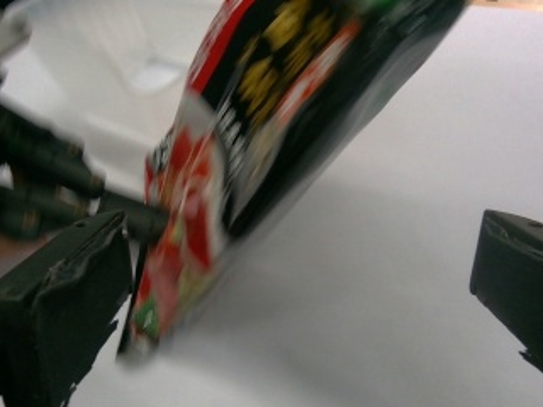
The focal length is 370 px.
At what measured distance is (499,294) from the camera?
8.3cm

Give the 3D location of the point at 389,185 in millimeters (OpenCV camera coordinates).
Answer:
(74, -11, 232)

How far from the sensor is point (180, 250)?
0.550 feet

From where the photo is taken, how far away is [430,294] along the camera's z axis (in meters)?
0.18

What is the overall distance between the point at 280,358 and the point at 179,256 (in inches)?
2.66

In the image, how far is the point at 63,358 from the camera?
2.54 inches

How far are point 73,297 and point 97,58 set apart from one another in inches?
13.25

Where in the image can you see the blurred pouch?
(267, 111)

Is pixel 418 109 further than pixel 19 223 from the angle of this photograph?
Yes

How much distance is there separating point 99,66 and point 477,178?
0.33m

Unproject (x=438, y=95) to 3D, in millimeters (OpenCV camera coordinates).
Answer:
(128, -82, 281)

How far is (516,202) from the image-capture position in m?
0.21

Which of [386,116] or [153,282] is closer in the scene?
[153,282]

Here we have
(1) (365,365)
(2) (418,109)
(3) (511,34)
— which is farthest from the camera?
(3) (511,34)

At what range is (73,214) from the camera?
0.18 m

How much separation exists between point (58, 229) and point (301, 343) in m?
0.13

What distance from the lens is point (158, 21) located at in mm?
378

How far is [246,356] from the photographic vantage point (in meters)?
0.18

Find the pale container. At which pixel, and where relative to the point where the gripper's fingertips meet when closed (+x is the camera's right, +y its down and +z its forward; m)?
(121,51), offset (-0.154, -0.154, 0.244)
